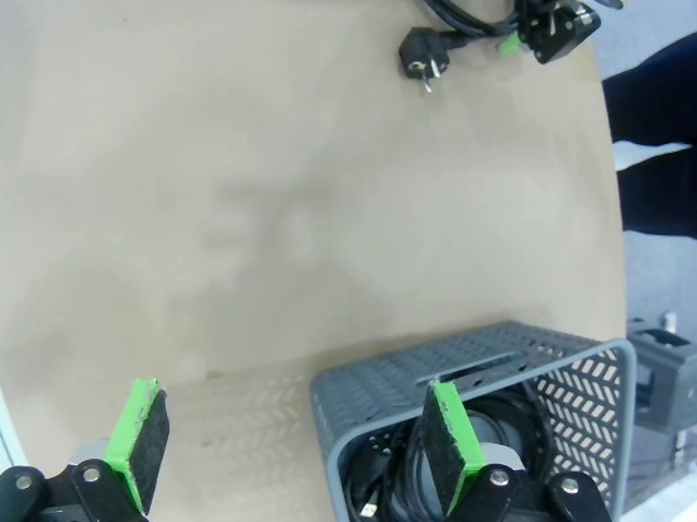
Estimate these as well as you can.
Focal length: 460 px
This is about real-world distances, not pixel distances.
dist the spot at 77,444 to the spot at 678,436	237.4cm.
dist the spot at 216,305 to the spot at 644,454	211.1cm.
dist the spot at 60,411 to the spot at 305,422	20.4cm.
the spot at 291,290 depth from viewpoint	34.1cm.
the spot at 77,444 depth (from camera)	31.0cm.
